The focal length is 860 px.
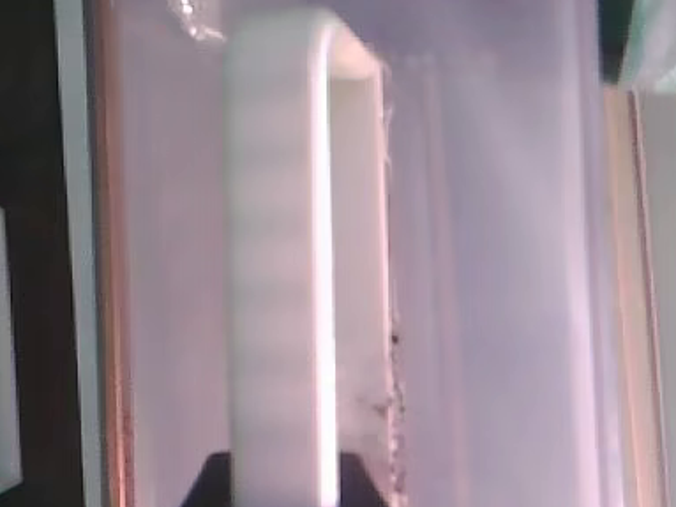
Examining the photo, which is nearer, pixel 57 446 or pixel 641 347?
pixel 641 347

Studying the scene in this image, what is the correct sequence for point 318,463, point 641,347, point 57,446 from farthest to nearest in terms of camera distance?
point 57,446 > point 641,347 > point 318,463

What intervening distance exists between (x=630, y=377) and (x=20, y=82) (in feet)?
0.763

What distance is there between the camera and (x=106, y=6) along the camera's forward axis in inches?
12.22

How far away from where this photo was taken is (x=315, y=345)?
0.093 meters

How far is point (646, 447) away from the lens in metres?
0.258

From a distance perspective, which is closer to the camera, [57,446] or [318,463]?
[318,463]

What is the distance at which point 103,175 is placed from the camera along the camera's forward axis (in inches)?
12.11

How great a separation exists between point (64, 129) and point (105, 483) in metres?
0.127

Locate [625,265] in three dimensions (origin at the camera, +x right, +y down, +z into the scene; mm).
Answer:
(83, 4, 257)

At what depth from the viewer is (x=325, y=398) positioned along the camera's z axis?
0.308 feet

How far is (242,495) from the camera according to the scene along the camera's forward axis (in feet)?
0.310

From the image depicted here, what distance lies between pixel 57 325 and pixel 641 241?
19.7cm

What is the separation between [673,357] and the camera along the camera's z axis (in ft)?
0.839

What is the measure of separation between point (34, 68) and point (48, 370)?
11.1 centimetres

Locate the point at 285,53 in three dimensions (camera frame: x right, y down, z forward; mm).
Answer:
(-6, -22, 96)

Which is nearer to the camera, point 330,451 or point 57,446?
point 330,451

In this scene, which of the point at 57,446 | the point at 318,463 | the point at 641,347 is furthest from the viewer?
the point at 57,446

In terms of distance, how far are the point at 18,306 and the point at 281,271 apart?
0.804 feet

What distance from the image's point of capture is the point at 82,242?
30.8 cm

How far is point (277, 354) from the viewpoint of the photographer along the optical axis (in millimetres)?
94

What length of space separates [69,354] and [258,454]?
230 mm

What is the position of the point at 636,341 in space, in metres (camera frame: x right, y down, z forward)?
(0.086, 0.025, 0.257)
